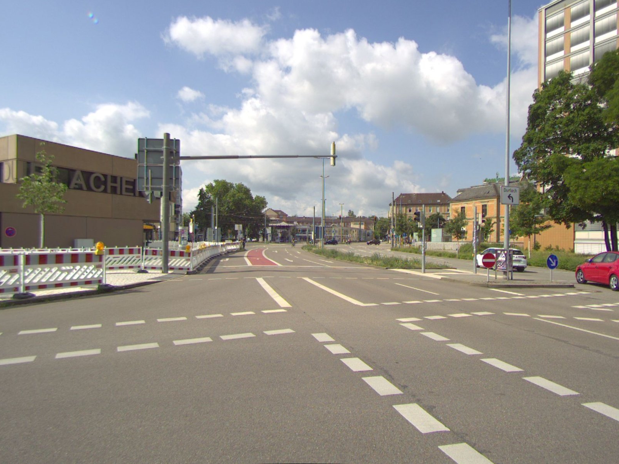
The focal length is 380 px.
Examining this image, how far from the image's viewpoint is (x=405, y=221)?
66.1 metres

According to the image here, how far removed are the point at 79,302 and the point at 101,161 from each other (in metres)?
23.1

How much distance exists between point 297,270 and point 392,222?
172 ft

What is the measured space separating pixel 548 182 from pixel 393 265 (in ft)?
71.1

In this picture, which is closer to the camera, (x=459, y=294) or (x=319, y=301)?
(x=319, y=301)

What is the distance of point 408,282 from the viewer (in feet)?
45.2

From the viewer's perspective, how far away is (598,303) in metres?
10.1

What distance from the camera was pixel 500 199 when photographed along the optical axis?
53.1 feet

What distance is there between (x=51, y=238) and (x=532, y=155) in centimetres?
3894

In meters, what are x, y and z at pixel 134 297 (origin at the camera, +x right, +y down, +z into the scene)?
(-4.35, 1.57, 9.39)

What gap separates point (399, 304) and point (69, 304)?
7.45 m

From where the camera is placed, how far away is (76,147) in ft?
87.4

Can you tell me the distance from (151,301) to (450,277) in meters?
12.1

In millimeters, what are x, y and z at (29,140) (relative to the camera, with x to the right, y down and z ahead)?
(-17748, -5562, 23919)

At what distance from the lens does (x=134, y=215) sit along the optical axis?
3088 centimetres

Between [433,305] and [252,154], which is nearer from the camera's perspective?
[433,305]

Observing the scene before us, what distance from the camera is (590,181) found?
1123 inches

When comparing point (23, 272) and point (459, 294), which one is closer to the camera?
point (459, 294)

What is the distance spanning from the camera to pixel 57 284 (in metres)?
10.1

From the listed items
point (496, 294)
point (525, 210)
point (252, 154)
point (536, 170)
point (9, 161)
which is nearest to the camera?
point (496, 294)

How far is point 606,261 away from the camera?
1481 cm

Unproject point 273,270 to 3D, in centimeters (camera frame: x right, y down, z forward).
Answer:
(-160, 166, 1696)

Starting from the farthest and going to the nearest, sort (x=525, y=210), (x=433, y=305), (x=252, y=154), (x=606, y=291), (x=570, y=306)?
(x=525, y=210) → (x=252, y=154) → (x=606, y=291) → (x=570, y=306) → (x=433, y=305)
